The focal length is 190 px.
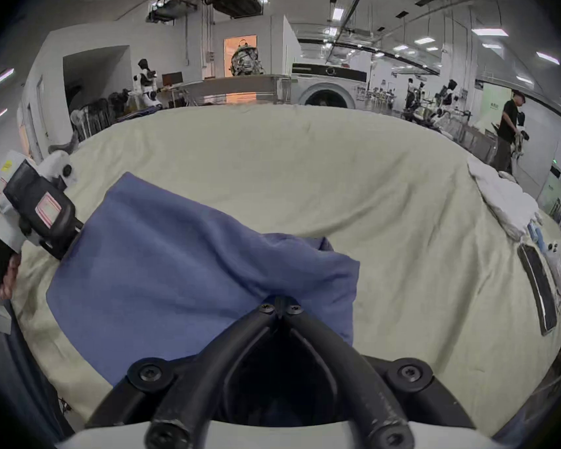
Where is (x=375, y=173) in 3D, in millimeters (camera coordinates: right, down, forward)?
(145, -76, 255)

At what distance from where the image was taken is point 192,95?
1.21 m

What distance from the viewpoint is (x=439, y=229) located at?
6.63 inches

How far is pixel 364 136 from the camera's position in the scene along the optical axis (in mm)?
391

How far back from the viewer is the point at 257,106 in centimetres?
69.8

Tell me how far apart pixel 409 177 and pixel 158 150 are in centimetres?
48.9

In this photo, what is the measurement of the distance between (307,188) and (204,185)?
0.431 feet

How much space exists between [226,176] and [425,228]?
260mm

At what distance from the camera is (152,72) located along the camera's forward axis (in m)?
2.20

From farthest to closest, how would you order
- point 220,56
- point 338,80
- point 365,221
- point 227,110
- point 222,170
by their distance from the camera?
point 220,56, point 338,80, point 227,110, point 222,170, point 365,221

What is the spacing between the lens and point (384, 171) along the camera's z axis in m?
0.26

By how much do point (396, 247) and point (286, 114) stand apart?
535mm

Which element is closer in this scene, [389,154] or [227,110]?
[389,154]

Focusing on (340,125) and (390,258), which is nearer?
(390,258)

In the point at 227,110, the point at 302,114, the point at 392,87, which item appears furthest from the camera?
the point at 392,87

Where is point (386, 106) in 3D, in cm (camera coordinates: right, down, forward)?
(412.1, -452.7, 550.3)

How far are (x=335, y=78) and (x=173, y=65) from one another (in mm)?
5715

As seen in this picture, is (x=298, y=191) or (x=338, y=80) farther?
(x=338, y=80)

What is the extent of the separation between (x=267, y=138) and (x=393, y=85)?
25.699 feet

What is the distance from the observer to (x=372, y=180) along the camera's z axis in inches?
9.51

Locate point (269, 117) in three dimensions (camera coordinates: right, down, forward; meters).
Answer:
(-0.033, -0.313, 0.491)

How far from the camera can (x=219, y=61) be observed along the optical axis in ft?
14.33

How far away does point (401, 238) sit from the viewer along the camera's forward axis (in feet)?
0.55
